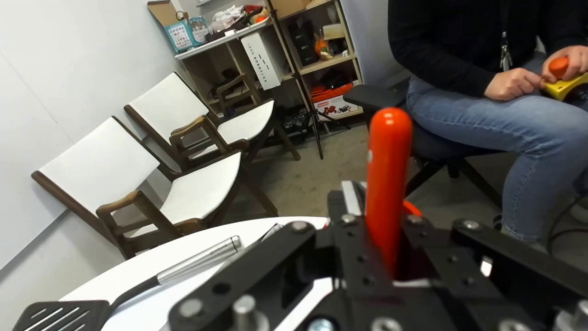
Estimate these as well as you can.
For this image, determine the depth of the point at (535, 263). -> The camera sees the point at (535, 263) at a depth of 10 cm.
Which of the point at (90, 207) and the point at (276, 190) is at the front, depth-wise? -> Of the point at (90, 207) and the point at (276, 190), the camera is closer to the point at (90, 207).
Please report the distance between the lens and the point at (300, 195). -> Seen from the camera, the point at (300, 195) lies at a depth of 194 cm.
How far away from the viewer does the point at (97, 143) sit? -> The estimated depth of the point at (97, 143) from the camera is 154 cm.
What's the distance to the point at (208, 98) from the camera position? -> Along the camera's viewing axis, the point at (208, 98) is 261 cm out.
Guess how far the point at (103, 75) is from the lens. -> The distance between the camera and the point at (103, 75) comes out to 176 cm.
